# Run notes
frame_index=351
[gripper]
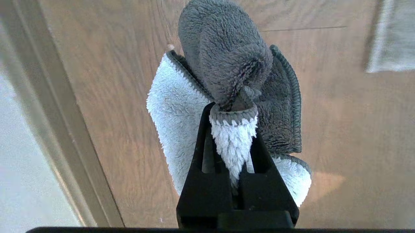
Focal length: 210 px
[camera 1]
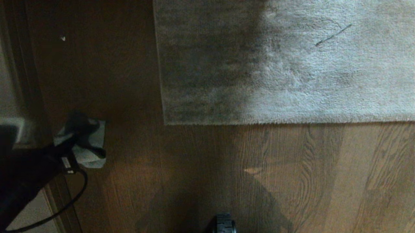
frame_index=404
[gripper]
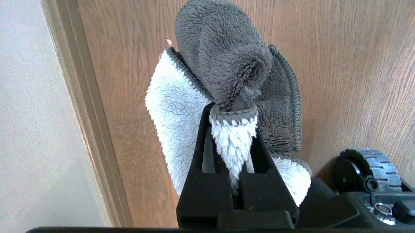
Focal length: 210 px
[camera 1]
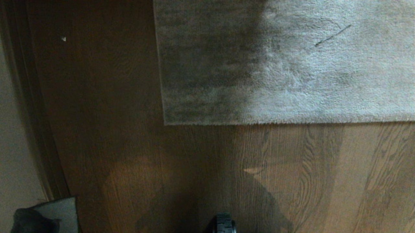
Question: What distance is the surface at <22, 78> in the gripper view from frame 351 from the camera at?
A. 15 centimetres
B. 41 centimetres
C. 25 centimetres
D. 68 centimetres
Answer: C

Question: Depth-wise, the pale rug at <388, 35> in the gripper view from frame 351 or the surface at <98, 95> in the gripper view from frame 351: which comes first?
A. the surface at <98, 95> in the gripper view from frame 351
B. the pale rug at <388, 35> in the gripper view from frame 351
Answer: B

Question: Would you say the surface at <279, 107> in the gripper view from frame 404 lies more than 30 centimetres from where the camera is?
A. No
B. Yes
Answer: A

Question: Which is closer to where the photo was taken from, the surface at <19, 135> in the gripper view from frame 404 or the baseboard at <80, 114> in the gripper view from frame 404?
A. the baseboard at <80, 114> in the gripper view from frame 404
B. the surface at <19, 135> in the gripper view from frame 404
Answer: B

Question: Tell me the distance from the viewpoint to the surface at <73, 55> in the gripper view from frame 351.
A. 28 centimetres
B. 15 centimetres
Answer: A

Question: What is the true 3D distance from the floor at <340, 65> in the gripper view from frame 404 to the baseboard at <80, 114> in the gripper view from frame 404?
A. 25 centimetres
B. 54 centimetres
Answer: B

